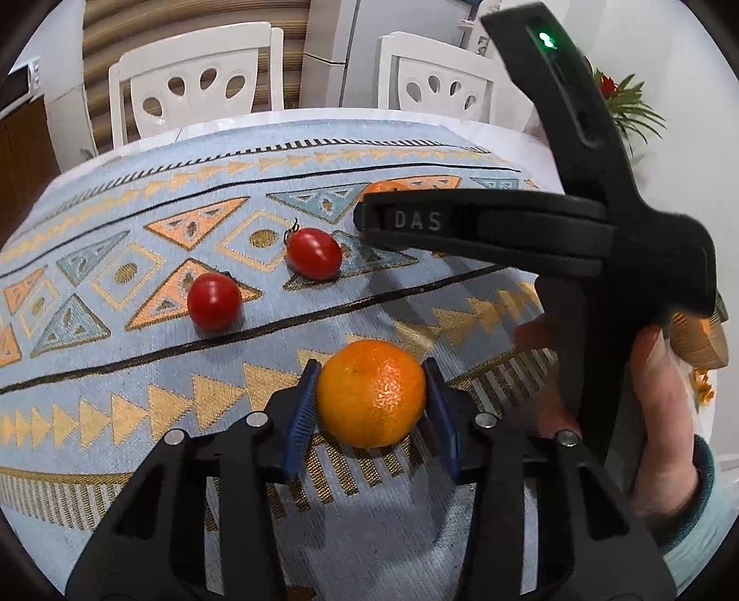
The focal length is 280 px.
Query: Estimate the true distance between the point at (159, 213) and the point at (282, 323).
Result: Roughly 5.6 in in a straight line.
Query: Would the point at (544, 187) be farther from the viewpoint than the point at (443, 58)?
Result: No
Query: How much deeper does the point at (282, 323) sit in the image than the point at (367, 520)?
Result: 2.0 in more distance.
